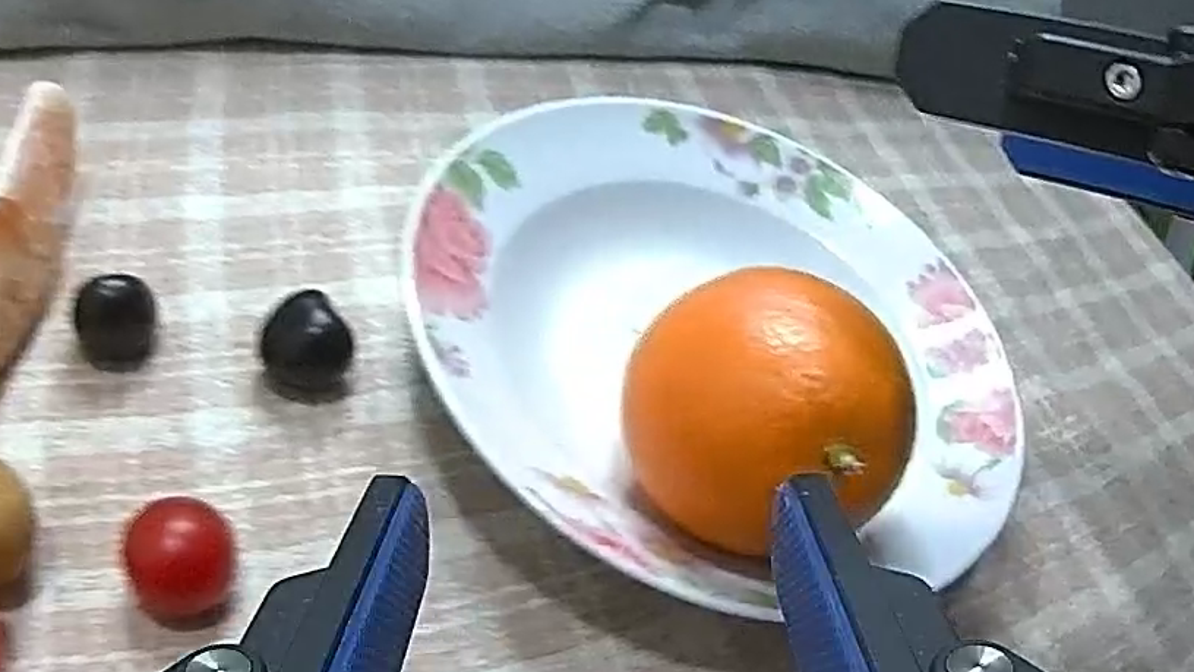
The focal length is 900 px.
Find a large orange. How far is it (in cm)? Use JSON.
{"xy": [764, 378], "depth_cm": 16.9}
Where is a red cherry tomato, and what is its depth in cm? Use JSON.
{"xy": [179, 543], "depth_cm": 15.6}
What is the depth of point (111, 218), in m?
0.232
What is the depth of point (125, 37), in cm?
28.1
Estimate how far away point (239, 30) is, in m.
0.299
